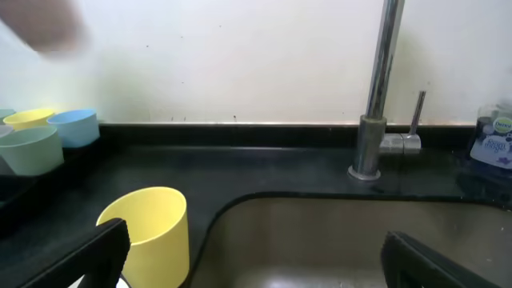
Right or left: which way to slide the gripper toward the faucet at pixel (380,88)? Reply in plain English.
My answer: right.
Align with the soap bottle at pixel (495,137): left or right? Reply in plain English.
I'm going with right.
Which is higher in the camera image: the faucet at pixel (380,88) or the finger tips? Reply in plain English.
In the camera image, the faucet at pixel (380,88) appears higher than the finger tips.
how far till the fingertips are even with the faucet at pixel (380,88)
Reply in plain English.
9.9 inches along the approach axis.
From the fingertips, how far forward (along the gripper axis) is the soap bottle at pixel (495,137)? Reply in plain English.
Close to 9.8 inches.
